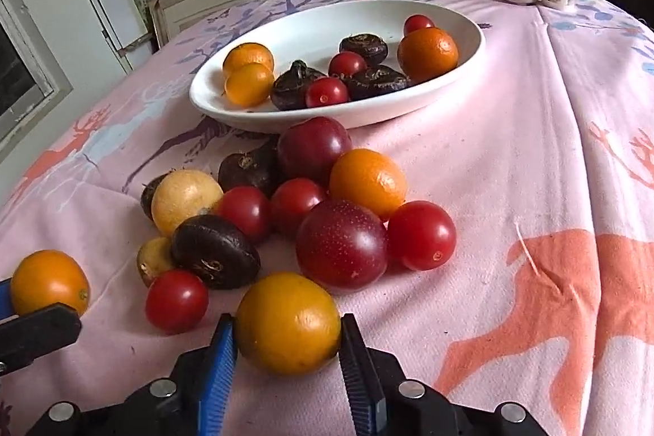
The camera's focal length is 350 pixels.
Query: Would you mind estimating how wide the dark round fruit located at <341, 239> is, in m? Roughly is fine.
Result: I'd put it at 0.04m.
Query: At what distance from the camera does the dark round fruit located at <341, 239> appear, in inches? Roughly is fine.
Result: Approximately 5in.
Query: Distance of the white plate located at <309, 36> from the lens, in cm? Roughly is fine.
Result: That's 34cm.
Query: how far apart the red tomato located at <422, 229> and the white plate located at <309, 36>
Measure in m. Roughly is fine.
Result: Around 0.31m, point to point.
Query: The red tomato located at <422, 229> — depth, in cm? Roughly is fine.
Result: I'd say 13cm.
